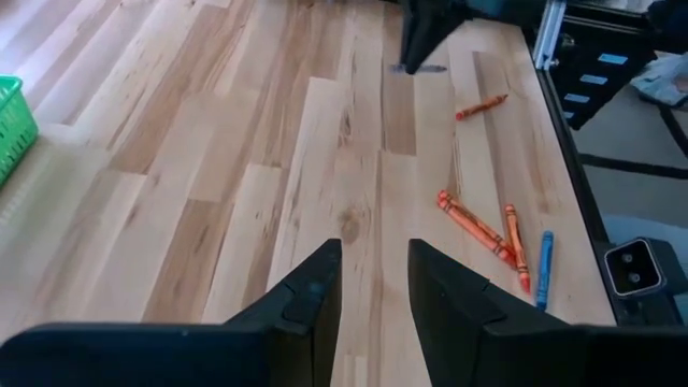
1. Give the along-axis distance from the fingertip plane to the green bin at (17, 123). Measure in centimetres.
21.1 centimetres.
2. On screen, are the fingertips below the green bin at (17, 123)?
Yes.
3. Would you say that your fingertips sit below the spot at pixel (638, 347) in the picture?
No.
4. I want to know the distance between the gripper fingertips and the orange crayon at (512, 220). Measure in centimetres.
28.7 centimetres.
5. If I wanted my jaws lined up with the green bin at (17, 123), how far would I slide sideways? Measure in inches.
11.9 inches left.
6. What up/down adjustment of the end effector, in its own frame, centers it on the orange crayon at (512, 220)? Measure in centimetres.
8.7 centimetres down.
